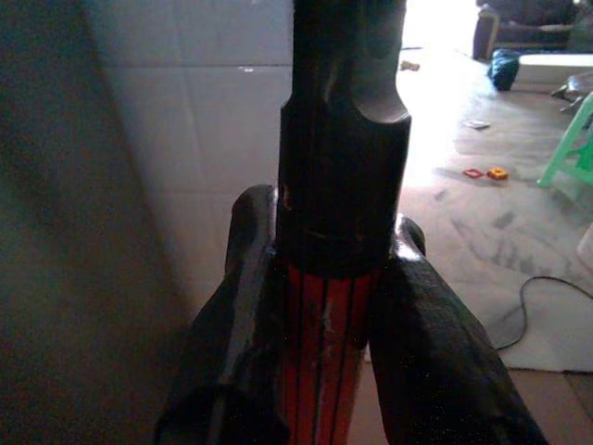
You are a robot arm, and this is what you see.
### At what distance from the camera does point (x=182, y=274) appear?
It's 84.0 cm away.

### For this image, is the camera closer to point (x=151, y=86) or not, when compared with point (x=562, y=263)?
Yes

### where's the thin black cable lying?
The cable is on the floor, on the right side of the view.

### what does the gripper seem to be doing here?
It seems to be gripping a red and black striped handle with a black top.

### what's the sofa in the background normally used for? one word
Sitting

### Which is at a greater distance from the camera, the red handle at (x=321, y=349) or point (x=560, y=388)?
Looks like point (x=560, y=388).

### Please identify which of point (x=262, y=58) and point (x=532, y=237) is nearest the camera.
The closer one is point (x=262, y=58).

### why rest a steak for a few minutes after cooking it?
To keep it juicy

